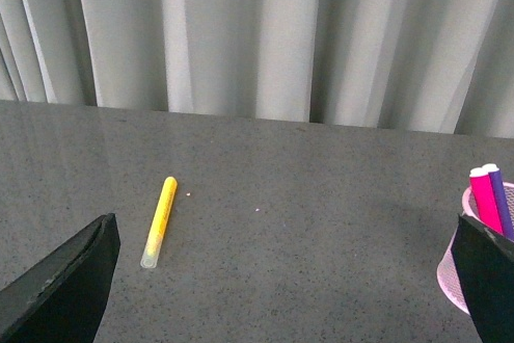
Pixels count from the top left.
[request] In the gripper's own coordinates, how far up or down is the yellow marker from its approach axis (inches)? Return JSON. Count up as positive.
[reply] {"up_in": -9.0}
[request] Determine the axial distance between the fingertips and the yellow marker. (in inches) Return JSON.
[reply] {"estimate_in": 9.8}
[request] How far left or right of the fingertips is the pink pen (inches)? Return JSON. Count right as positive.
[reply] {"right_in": 7.1}
